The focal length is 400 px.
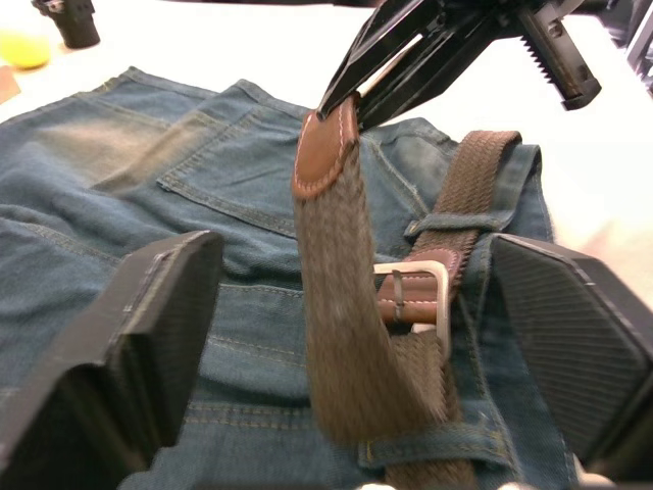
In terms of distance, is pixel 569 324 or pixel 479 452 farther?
pixel 479 452

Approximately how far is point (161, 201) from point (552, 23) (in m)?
0.27

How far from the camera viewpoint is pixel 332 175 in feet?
0.41

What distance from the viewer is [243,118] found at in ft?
1.32

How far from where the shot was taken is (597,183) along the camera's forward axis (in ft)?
1.07

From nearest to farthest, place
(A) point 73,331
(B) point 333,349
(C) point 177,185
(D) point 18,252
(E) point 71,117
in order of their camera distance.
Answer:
(A) point 73,331 → (B) point 333,349 → (D) point 18,252 → (C) point 177,185 → (E) point 71,117

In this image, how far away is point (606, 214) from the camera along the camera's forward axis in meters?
0.30

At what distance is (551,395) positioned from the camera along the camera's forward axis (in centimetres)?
7.7

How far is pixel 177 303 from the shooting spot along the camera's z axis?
70 mm

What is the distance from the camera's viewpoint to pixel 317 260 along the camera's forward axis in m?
0.13

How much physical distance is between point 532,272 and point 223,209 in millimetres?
255

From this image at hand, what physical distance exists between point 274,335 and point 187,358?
149 mm

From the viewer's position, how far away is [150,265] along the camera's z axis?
74 mm

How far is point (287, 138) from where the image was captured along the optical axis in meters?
0.38

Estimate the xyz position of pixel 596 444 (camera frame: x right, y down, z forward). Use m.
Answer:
(0.045, 0.033, 0.065)

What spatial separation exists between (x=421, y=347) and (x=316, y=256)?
3.27 inches

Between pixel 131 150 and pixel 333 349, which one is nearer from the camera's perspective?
pixel 333 349

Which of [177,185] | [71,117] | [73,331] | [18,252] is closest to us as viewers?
[73,331]

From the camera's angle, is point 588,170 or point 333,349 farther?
point 588,170

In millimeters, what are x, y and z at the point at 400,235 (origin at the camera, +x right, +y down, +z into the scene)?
(51, -5, 271)

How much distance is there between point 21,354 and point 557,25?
11.88 inches

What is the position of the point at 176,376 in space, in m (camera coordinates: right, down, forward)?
(-0.026, 0.024, 0.071)

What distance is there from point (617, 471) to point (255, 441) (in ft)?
0.51
